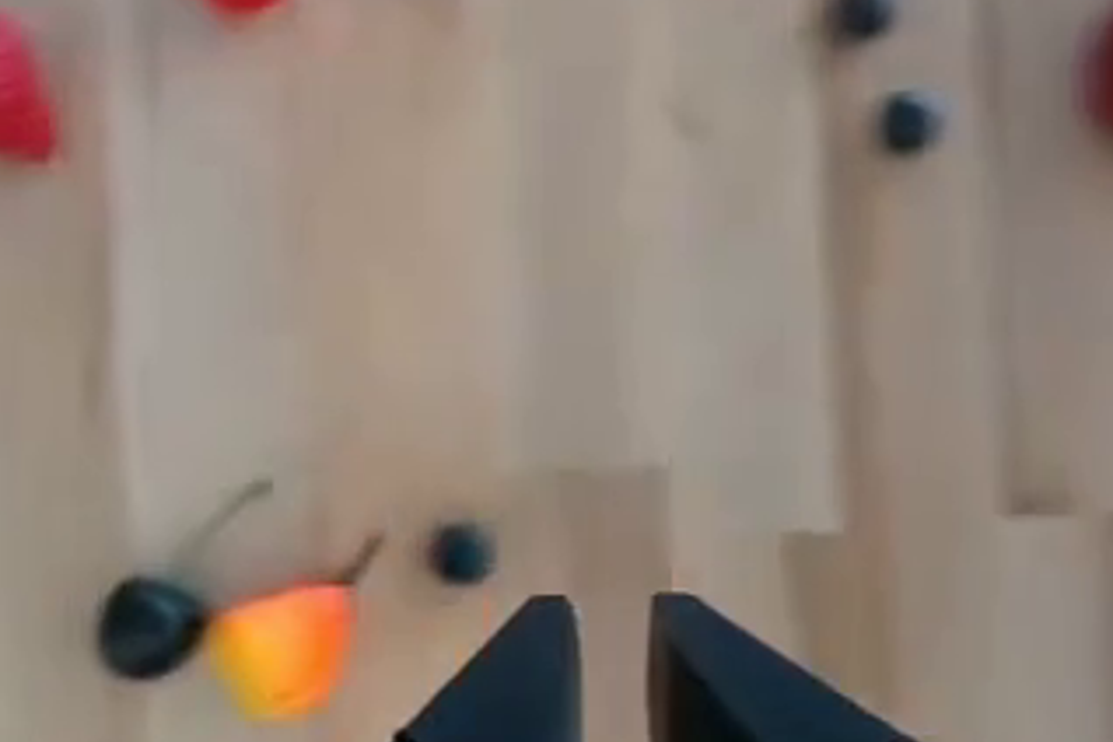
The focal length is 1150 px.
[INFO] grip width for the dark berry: 0.9 inches
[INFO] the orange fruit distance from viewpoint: 10.2 inches
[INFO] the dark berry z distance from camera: 10.4 inches
